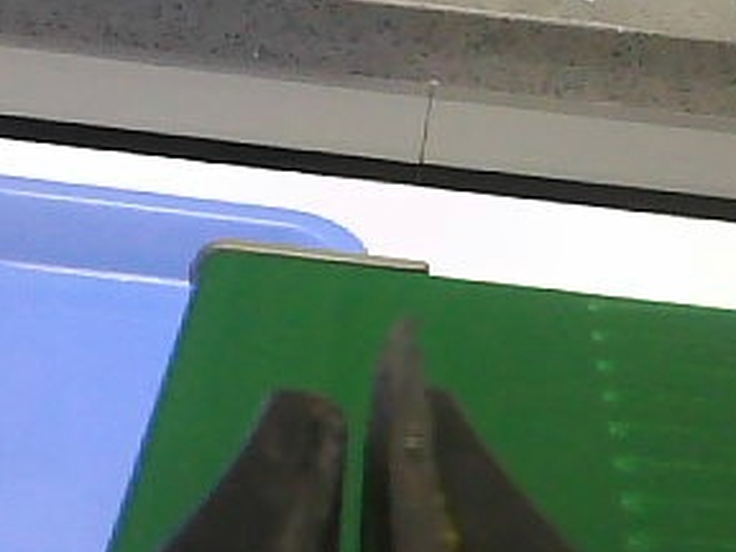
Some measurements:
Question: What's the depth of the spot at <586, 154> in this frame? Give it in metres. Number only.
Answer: 0.600

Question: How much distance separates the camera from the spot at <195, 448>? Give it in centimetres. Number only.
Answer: 35.1

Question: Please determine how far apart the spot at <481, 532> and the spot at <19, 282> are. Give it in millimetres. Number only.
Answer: 453

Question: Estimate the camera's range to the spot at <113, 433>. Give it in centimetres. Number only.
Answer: 44.7

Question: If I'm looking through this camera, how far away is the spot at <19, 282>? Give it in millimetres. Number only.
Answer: 514

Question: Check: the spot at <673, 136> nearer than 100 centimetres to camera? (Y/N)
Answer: Y.

